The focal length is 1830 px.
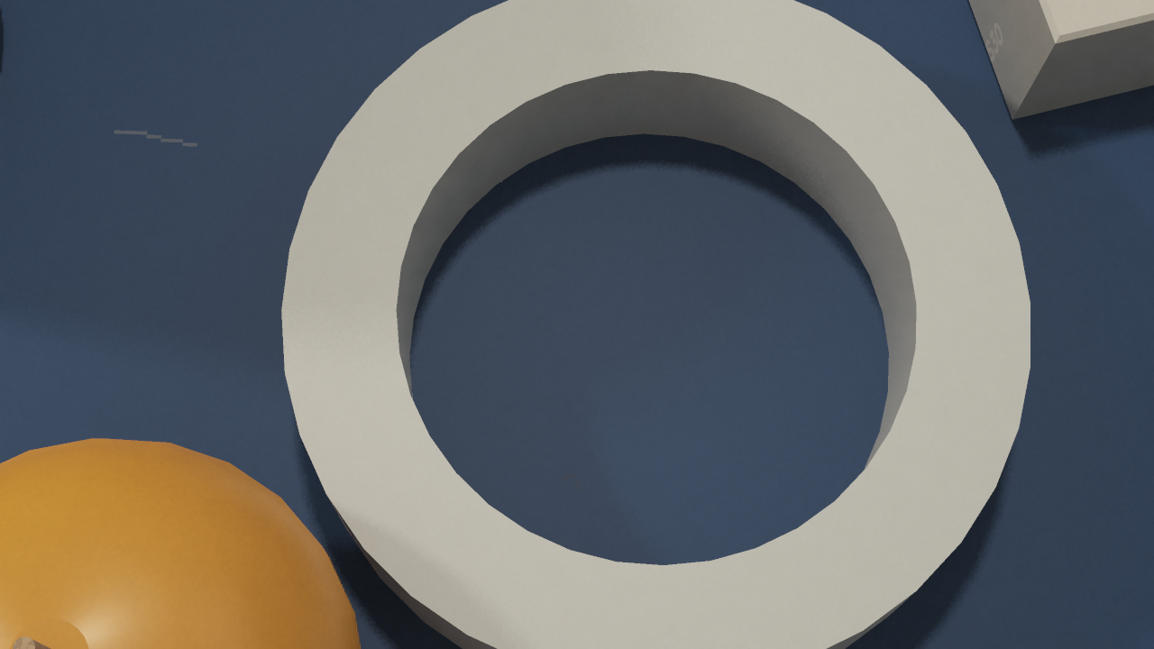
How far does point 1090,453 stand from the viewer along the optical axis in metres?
0.286

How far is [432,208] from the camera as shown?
0.913 ft

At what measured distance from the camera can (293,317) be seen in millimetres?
267

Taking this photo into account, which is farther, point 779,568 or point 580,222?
point 580,222

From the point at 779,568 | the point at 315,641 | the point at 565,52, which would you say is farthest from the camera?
the point at 565,52

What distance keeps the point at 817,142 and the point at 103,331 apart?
11.6 centimetres

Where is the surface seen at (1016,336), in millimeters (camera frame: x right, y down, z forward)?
(64, 2, 266)

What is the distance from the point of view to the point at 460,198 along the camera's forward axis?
0.950 feet

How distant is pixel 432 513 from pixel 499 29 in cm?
7.6

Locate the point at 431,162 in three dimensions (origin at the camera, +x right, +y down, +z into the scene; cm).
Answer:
(-2.2, -2.4, 27.4)

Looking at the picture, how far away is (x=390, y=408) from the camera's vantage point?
0.861 ft

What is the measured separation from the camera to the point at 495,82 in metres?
0.278

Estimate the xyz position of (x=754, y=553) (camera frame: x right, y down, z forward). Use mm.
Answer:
(25, 32, 256)

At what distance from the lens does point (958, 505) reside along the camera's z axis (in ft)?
0.849

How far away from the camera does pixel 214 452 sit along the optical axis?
0.285 m

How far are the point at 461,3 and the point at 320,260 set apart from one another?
0.205 ft

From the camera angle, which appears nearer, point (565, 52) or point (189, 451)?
point (189, 451)

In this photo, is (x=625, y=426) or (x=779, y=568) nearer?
(x=779, y=568)

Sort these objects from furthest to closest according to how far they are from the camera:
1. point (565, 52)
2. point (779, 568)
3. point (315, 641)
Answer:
point (565, 52) > point (779, 568) > point (315, 641)

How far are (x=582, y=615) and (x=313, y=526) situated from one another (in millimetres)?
51

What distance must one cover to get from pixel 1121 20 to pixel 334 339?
0.127m

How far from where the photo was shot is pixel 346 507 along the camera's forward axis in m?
0.258
